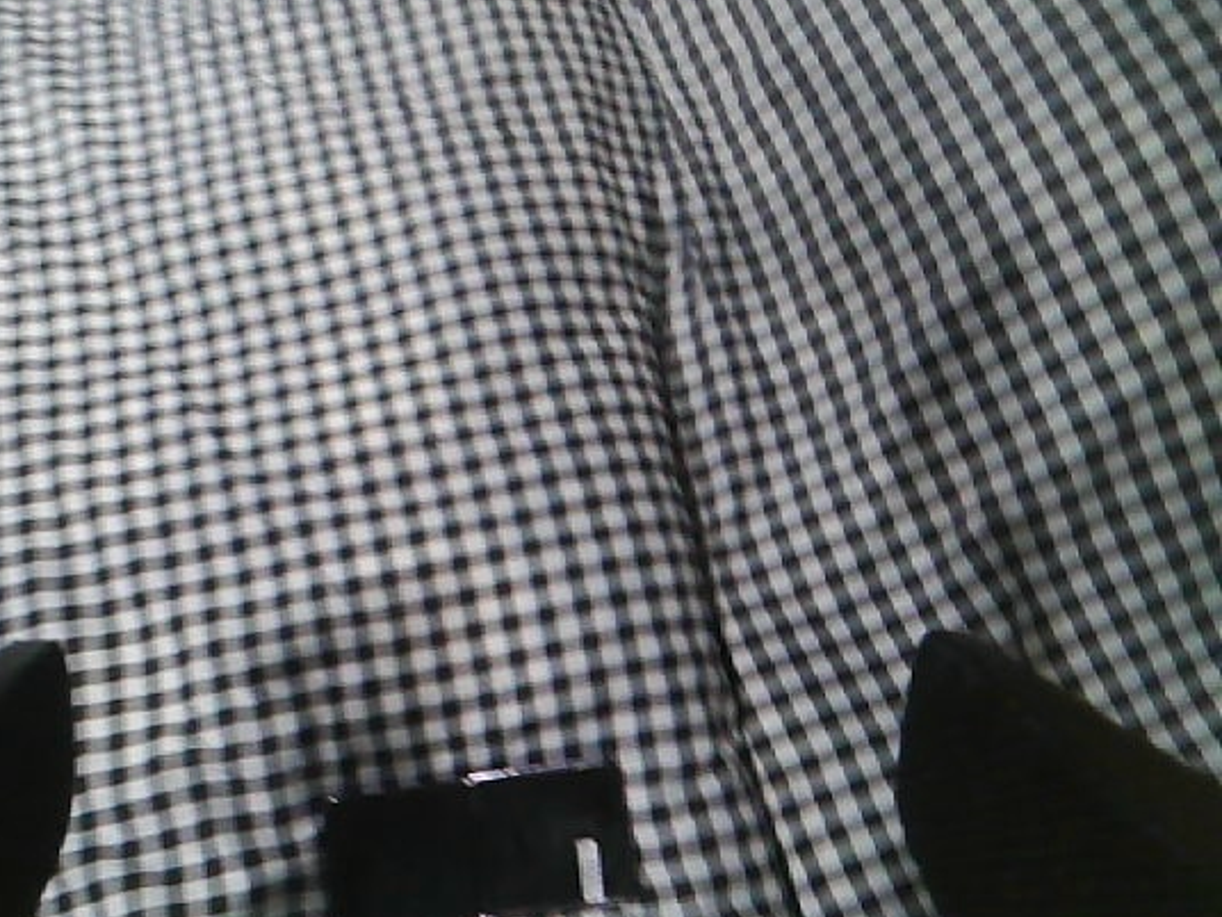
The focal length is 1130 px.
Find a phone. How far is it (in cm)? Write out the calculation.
Position in the image: (482, 847)
Opposite edges: (317, 877), (629, 824)
Apparent size = √((629 − 317)² + (877 − 824)²) = 316 px
True size ≈ 16.1 cm
Distance from the camera = focal length × true size ÷ apparent size = 1130 × 16.1 ÷ 316 = 57.6 cm
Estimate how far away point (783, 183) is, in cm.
77.1
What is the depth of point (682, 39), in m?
0.821
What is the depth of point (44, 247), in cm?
75.4
